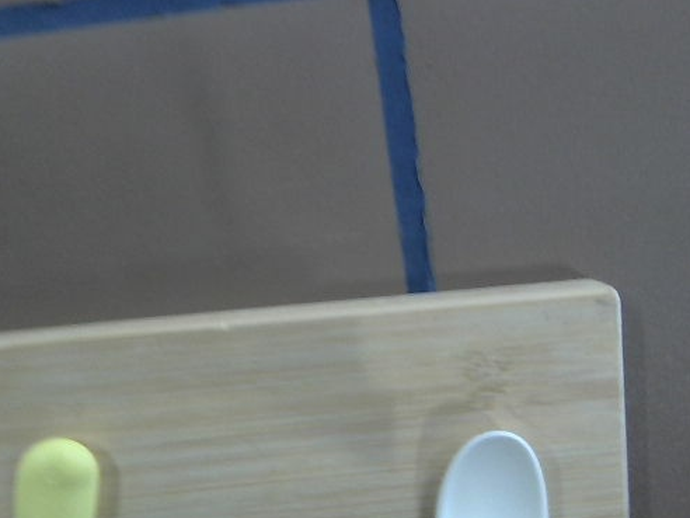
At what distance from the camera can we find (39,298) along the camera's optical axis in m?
0.20

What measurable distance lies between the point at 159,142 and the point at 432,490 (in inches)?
5.33

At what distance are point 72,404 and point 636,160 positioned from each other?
0.621 ft

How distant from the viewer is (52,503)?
0.615 feet

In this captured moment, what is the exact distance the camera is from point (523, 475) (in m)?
0.20

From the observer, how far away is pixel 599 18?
0.20m

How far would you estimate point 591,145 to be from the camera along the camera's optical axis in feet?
0.68

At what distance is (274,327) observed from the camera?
193mm

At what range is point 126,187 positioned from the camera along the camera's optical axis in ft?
0.66

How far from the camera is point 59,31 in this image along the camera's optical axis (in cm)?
19.7

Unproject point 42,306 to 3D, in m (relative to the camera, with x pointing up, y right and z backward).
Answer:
(-0.015, -0.094, -0.204)

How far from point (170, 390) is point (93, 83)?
9.6 cm

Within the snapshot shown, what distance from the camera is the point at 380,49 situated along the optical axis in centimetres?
20.2

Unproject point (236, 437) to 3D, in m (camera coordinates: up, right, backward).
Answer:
(-0.053, -0.032, -0.195)

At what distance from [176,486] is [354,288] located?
8.0cm

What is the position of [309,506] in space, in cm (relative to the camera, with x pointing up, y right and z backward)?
(-7.4, -1.1, -19.7)

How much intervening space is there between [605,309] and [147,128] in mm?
150

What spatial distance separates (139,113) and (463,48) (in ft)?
0.34
